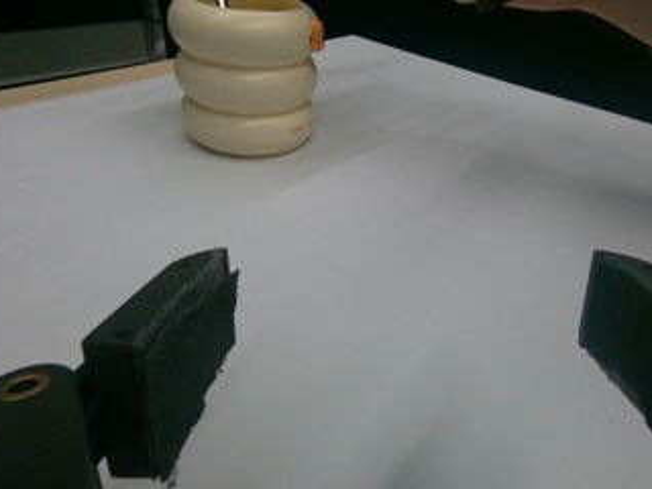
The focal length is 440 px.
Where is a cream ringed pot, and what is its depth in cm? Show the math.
Pixel: (243, 66)
Endpoints: (178, 78), (316, 78)
Size in pixels = 316 - 178 = 138 px
True size ~ 9.6 cm
Depth = focal length * true size / size in pixels = 440 * 9.6 / 138 = 30.6 cm
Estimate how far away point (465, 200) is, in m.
0.326
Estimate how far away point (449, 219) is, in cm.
30.3
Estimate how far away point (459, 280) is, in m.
0.255
